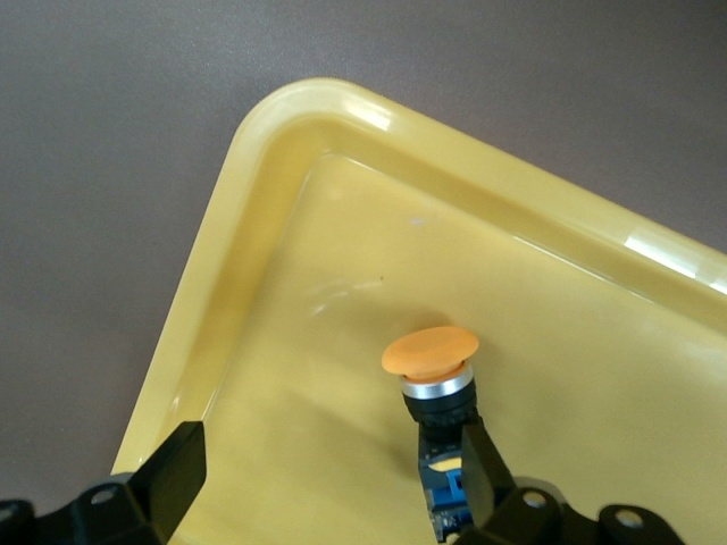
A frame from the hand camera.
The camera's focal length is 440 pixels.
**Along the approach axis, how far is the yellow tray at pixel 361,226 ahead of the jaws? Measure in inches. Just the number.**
1.4

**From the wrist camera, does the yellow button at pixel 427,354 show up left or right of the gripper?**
right

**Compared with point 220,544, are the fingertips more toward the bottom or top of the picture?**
top

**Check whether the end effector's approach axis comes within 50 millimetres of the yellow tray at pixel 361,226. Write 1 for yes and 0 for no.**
0

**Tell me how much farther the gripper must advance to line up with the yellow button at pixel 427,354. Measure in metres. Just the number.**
0.013

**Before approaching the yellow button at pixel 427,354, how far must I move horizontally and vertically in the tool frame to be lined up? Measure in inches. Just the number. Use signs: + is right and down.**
1.4, -1.0

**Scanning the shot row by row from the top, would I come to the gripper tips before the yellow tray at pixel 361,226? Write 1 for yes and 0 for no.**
0

